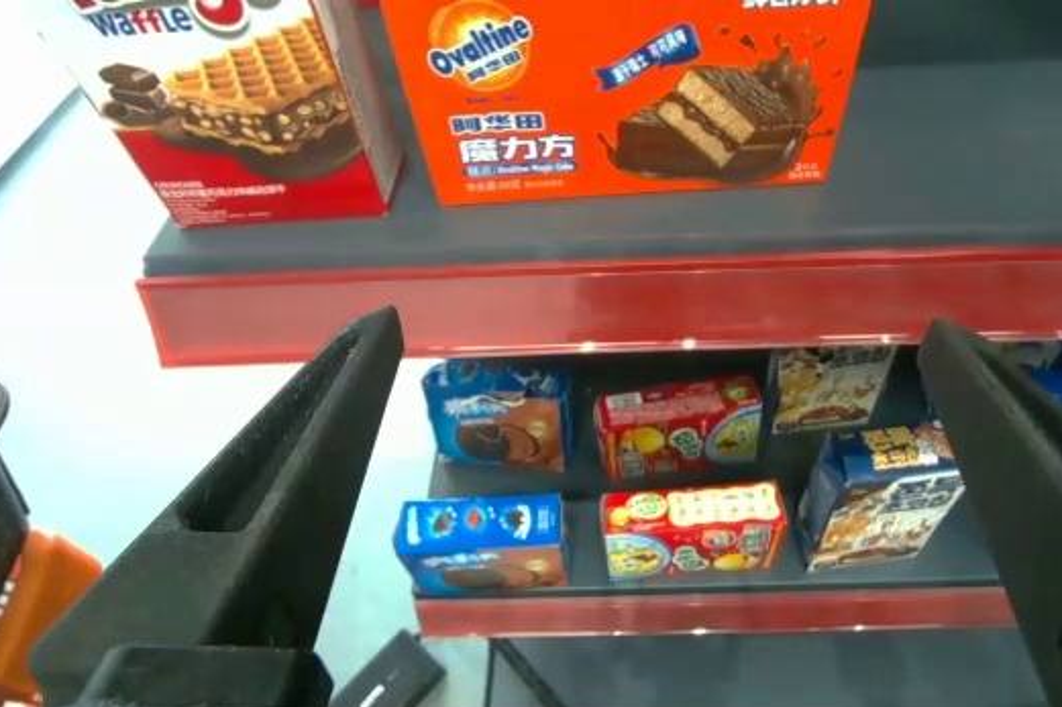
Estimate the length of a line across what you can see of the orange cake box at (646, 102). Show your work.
True size ≈ 15.8 cm
Opposite edges: (410, 102), (846, 102)
Size in pixels = 846 − 410 = 436 px
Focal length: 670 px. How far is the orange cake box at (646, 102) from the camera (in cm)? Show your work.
Depth = focal length × true size / size in pixels = 670 × 15.8 / 436 = 24.3 cm
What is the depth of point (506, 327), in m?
0.27
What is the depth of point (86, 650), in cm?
6.8
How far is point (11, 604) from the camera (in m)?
0.30
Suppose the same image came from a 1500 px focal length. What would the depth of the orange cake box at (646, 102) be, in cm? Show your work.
Depth = focal length × true size / size in pixels = 1500 × 15.8 / 436 = 54.4 cm
